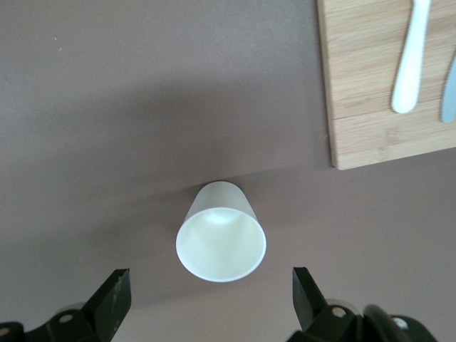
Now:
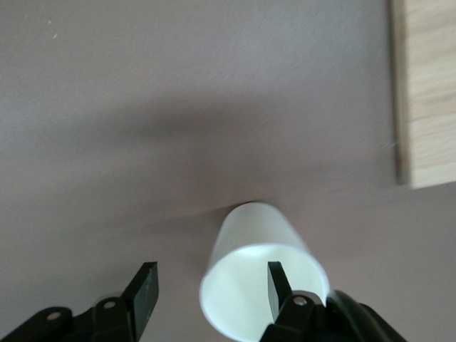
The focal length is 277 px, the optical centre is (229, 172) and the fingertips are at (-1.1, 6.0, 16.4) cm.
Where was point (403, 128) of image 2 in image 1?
[331, 124]
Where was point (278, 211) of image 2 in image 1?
[238, 189]
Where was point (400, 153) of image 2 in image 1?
[330, 143]
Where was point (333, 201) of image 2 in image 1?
[281, 180]
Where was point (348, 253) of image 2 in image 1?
[293, 221]
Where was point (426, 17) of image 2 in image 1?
[342, 43]
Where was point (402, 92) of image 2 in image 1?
[329, 96]
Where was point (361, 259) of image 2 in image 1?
[303, 226]
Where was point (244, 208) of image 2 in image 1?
[211, 186]
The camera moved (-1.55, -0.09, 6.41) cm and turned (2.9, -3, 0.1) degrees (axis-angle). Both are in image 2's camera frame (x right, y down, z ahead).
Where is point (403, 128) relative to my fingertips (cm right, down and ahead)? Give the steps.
Same point in image 1: (331, 124)
Lens distortion: small
Without the rotation = (331, 124) rotated by (-2.9, 3, -0.1) degrees = (347, 137)
Parallax in x = 347 - 403 = -56 px
Pixels from centre = 347 - 229 = 118 px
Depth = (focal length · move right - pixels from centre · move ahead) / parallax = (277 · (-1.55) - 118 · 6.41) / (-56) = (-429.35 - 756.38) / (-56) = -1185.73 / (-56) = 21.2 cm
Right of the camera ≈ 13.5 cm
Down from the camera ≈ -3.4 cm
Offset = (right, down, depth) - fingertips = (13.5, -3.4, 21.2) - (-1.1, 6.0, 16.4) = (14.6, -9.4, 4.8) cm
If I closed now, would that point be between the fingertips? no
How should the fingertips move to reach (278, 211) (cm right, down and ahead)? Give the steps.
Same point in image 1: (238, 189)
Lens distortion: small
Without the rotation = (238, 189) rotated by (-2.9, 3, -0.1) degrees = (253, 203)
Parallax in x = 253 - 278 = -25 px
Pixels from centre = 253 - 229 = 24 px
Depth = (focal length · move right - pixels from centre · move ahead) / parallax = (277 · (-1.55) - 24 · 6.41) / (-25) = (-429.35 - 153.84) / (-25) = -583.19 / (-25) = 23.3 cm
Right of the camera = (x - centre x) · depth / focal length = (278 - 229) · 23.3 / 277 = 4.1 cm
Down from the camera = (y - centre y) · depth / focal length = (211 - 172) · 23.3 / 277 = 3.3 cm
Offset = (right, down, depth) - fingertips = (4.1, 3.3, 23.3) - (-1.1, 6.0, 16.4) = (5.2, -2.7, 6.9) cm
If I closed now, would that point be between the fingertips? no
